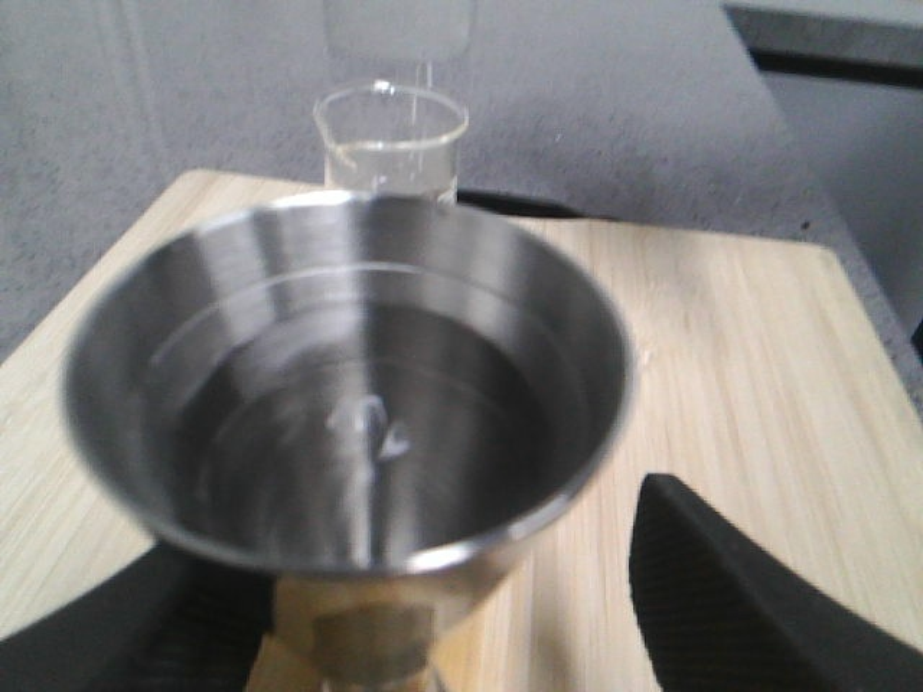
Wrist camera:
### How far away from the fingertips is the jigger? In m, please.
Around 0.028 m to the jigger.

